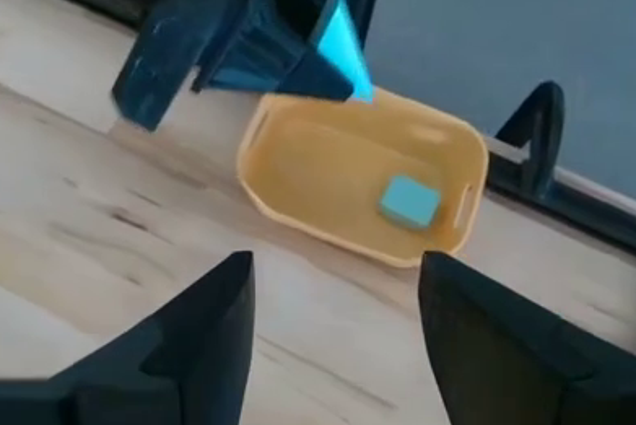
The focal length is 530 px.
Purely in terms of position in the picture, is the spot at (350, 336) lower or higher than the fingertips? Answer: lower
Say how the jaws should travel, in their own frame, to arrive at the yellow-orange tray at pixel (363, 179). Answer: 44mm to the right, 80mm down, 280mm forward
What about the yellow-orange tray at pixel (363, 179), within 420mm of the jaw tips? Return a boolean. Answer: true
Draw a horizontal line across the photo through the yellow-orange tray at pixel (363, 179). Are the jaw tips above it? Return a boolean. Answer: false
